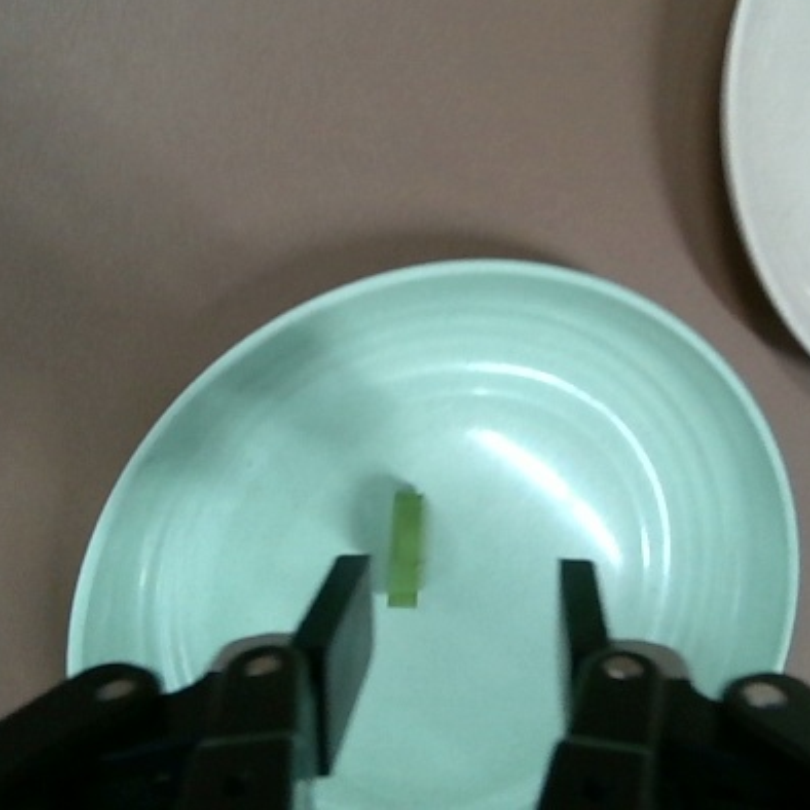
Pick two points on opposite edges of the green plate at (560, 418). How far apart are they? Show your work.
Real size ≈ 18.6 cm
Edge pixels: (95, 535), (794, 535)
Size in pixels = 794 - 95 = 699 px
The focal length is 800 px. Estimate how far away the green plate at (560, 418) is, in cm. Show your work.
Depth = focal length · real size / size in pixels = 800 · 18.6 / 699 = 21.3 cm
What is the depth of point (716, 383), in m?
0.224
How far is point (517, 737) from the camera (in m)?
0.241
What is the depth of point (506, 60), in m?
0.222
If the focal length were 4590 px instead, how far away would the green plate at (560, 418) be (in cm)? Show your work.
Depth = focal length · real size / size in pixels = 4590 · 18.6 / 699 = 122.1 cm
